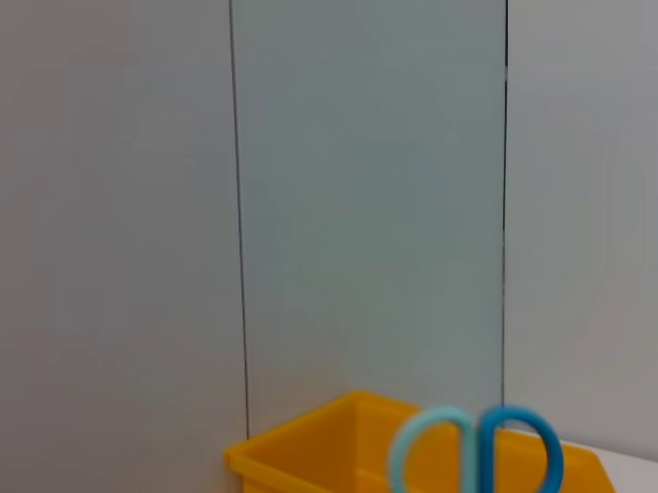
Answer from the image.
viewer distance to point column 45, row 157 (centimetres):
29.7
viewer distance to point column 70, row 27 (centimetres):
30.1
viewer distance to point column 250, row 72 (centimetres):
39.4
